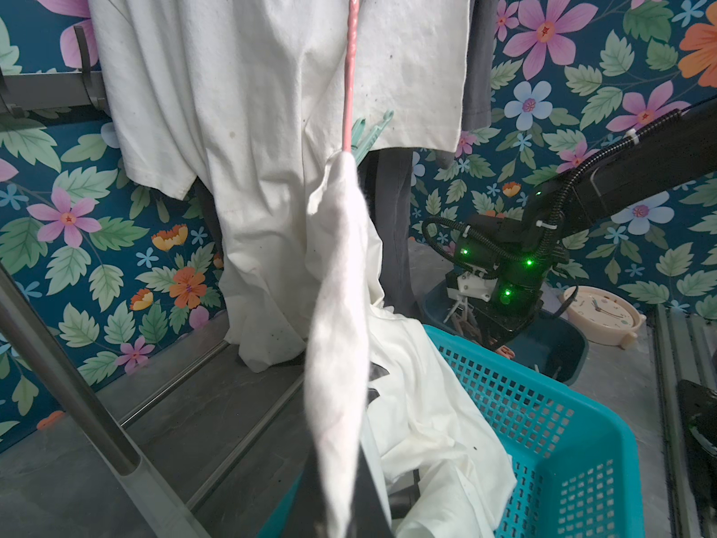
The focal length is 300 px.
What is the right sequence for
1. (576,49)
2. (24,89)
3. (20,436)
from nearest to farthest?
(24,89)
(20,436)
(576,49)

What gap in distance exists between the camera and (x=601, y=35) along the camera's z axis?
0.559 m

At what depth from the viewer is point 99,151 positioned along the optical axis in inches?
15.27

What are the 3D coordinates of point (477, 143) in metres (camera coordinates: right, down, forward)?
(0.288, -0.289, 0.755)

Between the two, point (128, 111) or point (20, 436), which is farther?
point (20, 436)

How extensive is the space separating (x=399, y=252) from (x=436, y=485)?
1.022 feet

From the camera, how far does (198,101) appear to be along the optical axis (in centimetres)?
33.0

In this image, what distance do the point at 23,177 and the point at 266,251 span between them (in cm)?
29.7

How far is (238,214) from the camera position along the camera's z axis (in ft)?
1.230

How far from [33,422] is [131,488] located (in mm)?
238

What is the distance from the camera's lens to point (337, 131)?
30.5 cm

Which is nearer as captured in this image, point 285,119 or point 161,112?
point 285,119

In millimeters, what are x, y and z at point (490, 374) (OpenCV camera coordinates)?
(176, 134, 416)

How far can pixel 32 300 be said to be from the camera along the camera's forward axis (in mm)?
372

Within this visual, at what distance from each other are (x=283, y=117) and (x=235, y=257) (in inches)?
7.01

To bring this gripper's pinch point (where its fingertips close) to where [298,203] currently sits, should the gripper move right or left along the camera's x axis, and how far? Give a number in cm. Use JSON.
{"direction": "left", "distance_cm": 6.5}

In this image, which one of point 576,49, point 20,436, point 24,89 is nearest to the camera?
point 24,89

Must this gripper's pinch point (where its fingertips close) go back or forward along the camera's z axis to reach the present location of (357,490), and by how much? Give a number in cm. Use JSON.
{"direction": "back", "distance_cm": 2.8}

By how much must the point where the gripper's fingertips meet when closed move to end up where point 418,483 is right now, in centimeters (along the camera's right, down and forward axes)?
(7.3, 17.8, 24.9)

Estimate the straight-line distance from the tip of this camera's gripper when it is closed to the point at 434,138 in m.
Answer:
0.279

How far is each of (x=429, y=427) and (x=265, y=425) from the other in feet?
0.726

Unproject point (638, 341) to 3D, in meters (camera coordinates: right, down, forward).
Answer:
(0.535, 0.130, 0.605)

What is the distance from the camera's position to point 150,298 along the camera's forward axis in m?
0.499

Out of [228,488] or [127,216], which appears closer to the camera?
[228,488]

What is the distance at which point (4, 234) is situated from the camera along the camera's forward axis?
1.100ft

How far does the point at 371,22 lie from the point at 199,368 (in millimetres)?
512

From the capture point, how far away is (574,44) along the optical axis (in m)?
0.584
